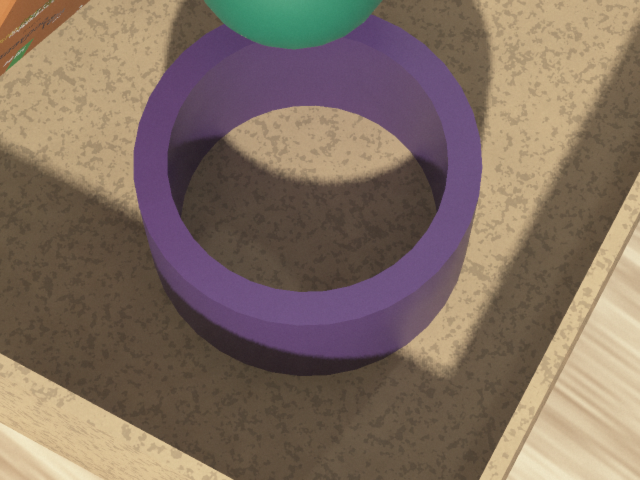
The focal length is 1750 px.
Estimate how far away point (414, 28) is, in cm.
54.1
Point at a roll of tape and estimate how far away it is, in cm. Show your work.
Position in the image: (322, 76)
Edges: (139, 208), (479, 187)
Size in the image = √((479 - 139)² + (208 - 187)²) = 341 px
Actual size ≈ 9.1 cm
Distance from the camera = focal length × actual size / size in the image = 1750 × 9.1 / 341 = 46.7 cm
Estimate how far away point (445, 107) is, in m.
0.48
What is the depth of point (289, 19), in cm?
44.8
